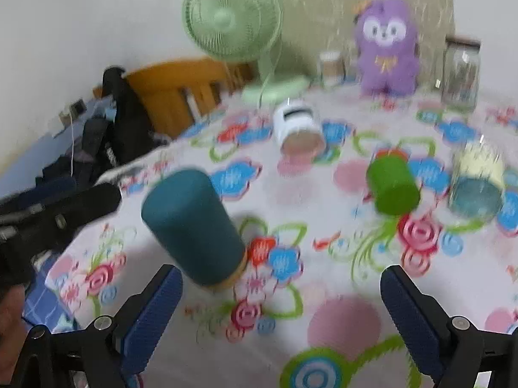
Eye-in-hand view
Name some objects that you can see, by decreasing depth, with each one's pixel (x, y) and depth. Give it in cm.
1. black bag: [131, 139]; 90.1 cm
2. wooden chair: [164, 89]; 85.1 cm
3. small white jar: [331, 66]; 56.4 cm
4. glass jar: [462, 59]; 33.6 cm
5. small white jar: [298, 133]; 32.7 cm
6. green cup: [395, 191]; 23.5 cm
7. glass jar: [477, 182]; 19.8 cm

